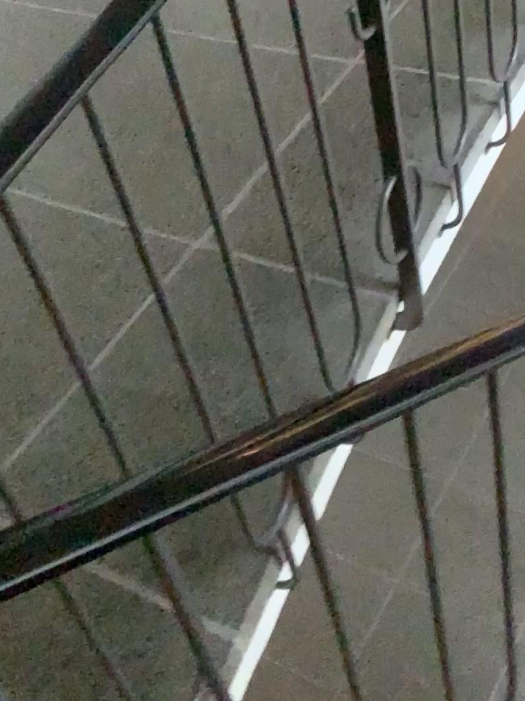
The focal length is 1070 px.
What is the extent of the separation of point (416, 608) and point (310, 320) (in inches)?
26.3

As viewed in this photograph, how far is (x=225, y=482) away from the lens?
82cm

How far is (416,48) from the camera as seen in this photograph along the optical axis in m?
2.35

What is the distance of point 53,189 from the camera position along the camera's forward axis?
215cm

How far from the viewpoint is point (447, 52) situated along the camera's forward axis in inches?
95.6

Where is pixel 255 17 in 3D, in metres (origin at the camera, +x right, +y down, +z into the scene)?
(-0.02, -0.74, 2.33)

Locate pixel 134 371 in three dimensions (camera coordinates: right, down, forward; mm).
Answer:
(-229, 36, 1928)

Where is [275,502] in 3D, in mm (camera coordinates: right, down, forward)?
(18, 209, 1515)

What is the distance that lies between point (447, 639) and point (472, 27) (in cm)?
152

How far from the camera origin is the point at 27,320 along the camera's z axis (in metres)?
2.02

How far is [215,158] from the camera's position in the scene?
2212 millimetres

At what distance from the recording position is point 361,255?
204cm

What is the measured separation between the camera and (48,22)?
2.91 meters

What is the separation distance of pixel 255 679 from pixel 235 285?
0.95 metres

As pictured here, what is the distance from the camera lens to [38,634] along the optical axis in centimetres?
158
